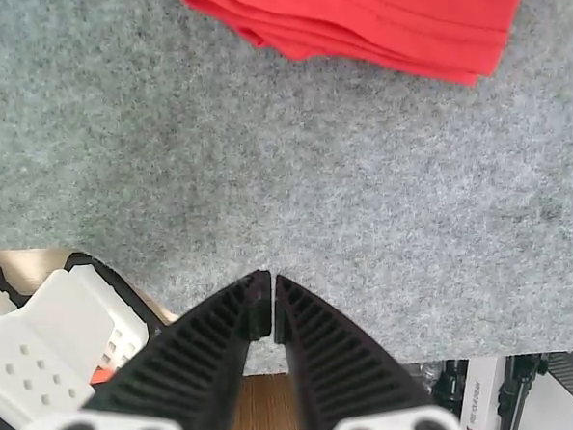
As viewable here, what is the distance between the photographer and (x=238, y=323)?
10.9cm

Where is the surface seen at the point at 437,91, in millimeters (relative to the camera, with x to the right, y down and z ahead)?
(77, -63, 218)

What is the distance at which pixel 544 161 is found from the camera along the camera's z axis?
9.29 inches

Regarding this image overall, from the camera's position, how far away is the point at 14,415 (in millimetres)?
150

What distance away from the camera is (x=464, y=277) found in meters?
0.260

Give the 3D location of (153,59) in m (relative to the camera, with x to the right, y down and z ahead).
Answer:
(-0.061, -0.072, 0.204)

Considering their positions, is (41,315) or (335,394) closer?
(335,394)

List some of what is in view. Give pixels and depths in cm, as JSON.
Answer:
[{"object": "red shirt", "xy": [371, 20], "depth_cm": 17.6}]

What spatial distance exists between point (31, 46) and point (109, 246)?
10.1 centimetres

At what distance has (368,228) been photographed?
24.4cm

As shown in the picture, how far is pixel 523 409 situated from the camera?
1085 mm

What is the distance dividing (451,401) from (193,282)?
3.984 ft

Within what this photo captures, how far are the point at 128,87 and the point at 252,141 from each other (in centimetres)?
6.2

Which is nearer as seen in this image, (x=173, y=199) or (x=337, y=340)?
(x=337, y=340)

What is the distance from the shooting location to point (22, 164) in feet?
0.710

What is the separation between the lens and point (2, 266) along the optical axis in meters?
0.238

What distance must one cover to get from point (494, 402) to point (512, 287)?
1.019 meters
